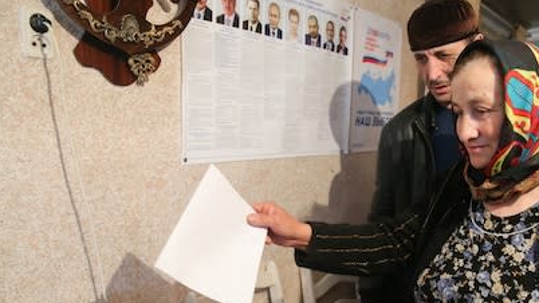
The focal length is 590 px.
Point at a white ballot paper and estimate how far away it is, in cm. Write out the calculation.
Pixel: (215, 244)
Edge pixels: (208, 168), (221, 302)
Span in pixels = √((221 - 208)² + (302 - 168)²) = 135 px
True span ≈ 25.2 cm
Depth = focal length × true span / span in pixels = 590 × 25.2 / 135 = 110.1 cm
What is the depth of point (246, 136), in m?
1.598
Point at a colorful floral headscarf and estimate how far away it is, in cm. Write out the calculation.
Pixel: (524, 121)
Edge pixels: (514, 195), (535, 46)
Span in pixels = √((535 - 514)² + (195 - 46)²) = 150 px
True span ≈ 29.7 cm
Depth = focal length × true span / span in pixels = 590 × 29.7 / 150 = 116.8 cm
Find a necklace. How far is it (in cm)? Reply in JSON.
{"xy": [498, 233], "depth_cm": 121.1}
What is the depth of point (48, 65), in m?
1.155
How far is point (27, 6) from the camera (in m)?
1.105
